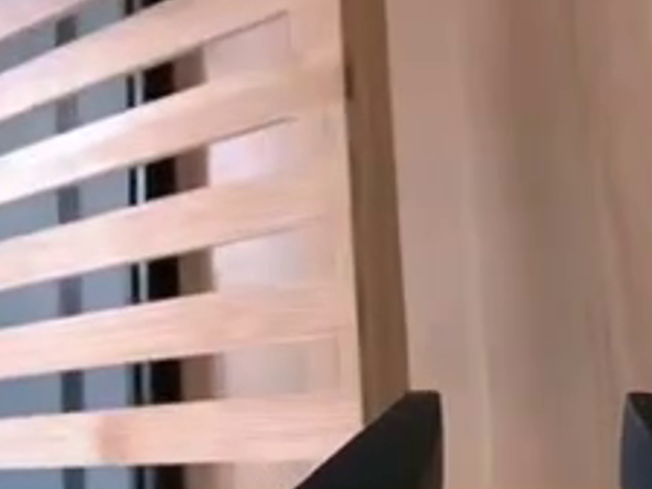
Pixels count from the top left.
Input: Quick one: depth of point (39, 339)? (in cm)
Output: ~28.6 centimetres.
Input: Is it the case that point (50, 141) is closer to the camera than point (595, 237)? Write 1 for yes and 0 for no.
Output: 1
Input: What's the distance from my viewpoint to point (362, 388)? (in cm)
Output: ~20.7 centimetres.
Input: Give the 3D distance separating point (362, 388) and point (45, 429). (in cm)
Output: ~11.6 centimetres.
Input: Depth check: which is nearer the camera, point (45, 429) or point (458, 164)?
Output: Point (45, 429).
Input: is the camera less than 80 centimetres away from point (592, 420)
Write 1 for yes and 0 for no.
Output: 1
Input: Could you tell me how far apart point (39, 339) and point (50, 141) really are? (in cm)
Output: ~5.8 centimetres.
